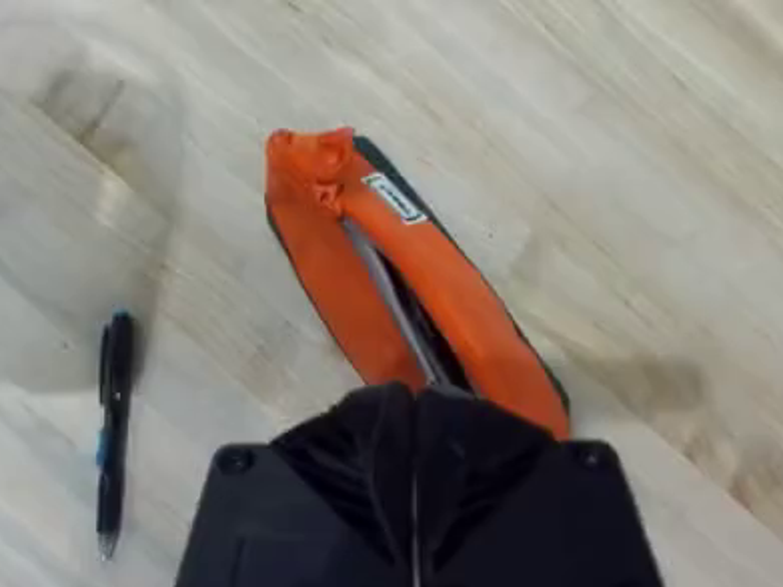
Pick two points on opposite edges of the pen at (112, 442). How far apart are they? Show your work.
Real size ≈ 14.6 cm
Opposite edges: (106, 560), (119, 311)
Apparent size = √((119 − 106)² + (560 − 311)²) = 249 px
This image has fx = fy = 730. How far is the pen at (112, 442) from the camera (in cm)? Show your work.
Distance from the camera = focal length × real size / apparent size = 730 × 14.6 / 249 = 42.8 cm
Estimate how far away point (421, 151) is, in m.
0.438
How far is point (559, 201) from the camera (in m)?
0.436
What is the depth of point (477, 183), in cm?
43.7
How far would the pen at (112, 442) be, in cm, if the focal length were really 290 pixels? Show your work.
Distance from the camera = focal length × real size / apparent size = 290 × 14.6 / 249 = 17.0 cm
